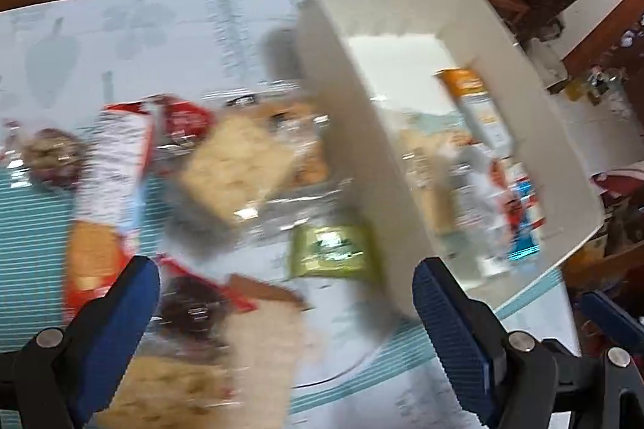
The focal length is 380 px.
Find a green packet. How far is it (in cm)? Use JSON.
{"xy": [334, 250], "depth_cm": 28.3}
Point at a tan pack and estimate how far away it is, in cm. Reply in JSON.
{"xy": [266, 373], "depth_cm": 23.3}
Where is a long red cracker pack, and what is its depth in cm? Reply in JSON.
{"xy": [112, 189], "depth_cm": 22.1}
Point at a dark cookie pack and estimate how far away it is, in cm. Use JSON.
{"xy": [192, 306], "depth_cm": 23.8}
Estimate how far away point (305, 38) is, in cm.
33.8
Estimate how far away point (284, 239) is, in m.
0.294
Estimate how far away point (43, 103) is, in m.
0.290
